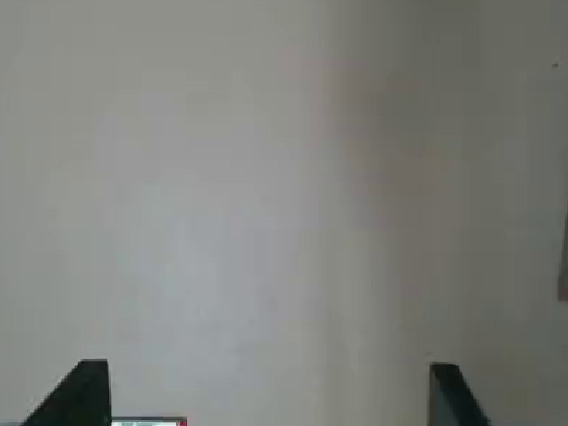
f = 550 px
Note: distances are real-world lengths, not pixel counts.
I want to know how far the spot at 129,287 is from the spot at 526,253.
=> 42.6 centimetres
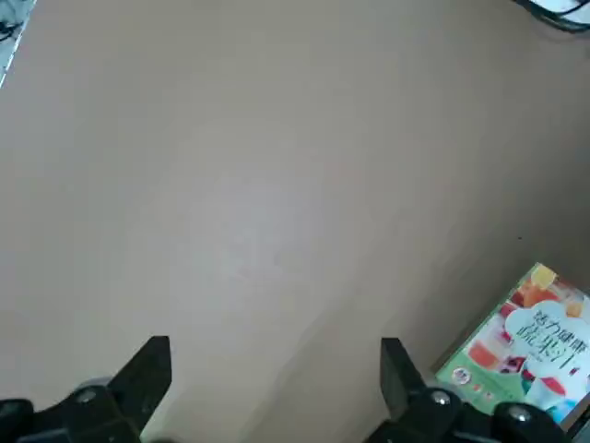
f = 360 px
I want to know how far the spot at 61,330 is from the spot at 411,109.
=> 75.9 centimetres
